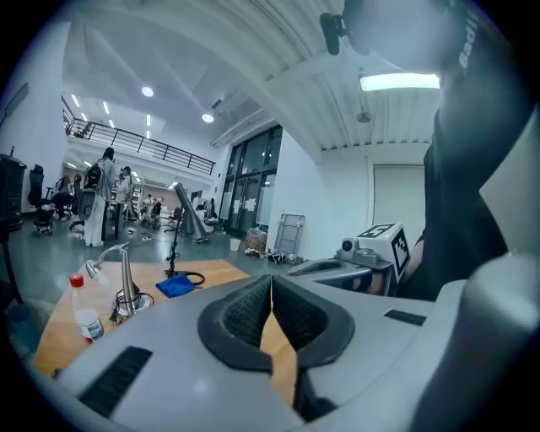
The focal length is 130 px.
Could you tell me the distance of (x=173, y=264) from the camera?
1.908 ft

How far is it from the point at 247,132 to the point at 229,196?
112.45 inches

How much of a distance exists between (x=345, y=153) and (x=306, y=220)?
5.675ft

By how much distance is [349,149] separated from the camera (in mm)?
2340

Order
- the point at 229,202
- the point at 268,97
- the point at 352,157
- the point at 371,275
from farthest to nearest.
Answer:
the point at 229,202 → the point at 352,157 → the point at 268,97 → the point at 371,275

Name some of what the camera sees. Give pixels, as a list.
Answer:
- railed mezzanine [143, 144]

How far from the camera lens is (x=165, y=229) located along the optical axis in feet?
11.414

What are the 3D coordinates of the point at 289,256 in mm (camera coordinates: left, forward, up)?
(-431, 2658, -906)

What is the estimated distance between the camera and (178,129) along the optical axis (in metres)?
4.340

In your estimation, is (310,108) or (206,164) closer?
(310,108)

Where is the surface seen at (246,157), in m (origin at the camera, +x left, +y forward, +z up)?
(1.011, 5.250, 2.500)

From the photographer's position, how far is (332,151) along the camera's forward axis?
264.1 centimetres

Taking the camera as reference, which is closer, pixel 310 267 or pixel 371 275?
pixel 371 275

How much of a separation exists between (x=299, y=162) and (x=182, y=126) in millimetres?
5600

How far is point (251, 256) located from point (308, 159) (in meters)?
2.746

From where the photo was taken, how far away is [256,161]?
4.769 metres

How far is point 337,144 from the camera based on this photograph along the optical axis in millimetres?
2381

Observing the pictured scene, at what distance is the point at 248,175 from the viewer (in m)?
4.864
